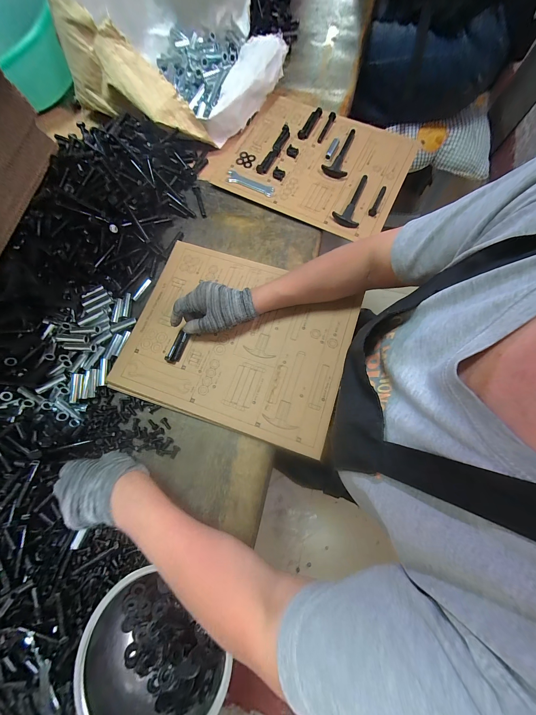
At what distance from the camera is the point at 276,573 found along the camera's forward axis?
25.1cm

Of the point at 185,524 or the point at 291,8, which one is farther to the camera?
the point at 291,8

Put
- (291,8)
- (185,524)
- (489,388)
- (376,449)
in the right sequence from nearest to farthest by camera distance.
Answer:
(489,388) < (376,449) < (185,524) < (291,8)

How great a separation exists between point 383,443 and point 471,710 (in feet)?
0.46

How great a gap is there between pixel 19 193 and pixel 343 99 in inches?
25.81

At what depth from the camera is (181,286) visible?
45.1 cm

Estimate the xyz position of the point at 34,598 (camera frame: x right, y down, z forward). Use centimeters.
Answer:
(-28.4, 29.3, 30.0)

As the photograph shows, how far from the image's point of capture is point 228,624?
0.727 ft

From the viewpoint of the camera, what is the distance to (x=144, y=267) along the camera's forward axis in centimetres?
47.0

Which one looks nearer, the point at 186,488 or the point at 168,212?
the point at 186,488

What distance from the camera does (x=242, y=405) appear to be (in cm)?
39.6

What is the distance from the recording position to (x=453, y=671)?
5.16 inches

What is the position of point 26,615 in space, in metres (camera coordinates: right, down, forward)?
(-0.294, 0.314, 0.301)

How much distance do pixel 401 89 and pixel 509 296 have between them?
0.89 meters

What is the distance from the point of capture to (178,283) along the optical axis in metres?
0.45

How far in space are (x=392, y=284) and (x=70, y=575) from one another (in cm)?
59.7

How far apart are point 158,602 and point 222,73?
0.88 meters

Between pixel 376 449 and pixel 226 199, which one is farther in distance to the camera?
pixel 226 199

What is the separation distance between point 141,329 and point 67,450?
214 millimetres

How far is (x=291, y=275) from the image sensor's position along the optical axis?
1.241 feet

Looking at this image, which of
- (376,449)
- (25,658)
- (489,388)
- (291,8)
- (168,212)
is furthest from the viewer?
(291,8)

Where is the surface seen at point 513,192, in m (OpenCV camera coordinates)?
(0.192, -0.129, 0.193)

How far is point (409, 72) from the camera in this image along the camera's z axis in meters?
0.65
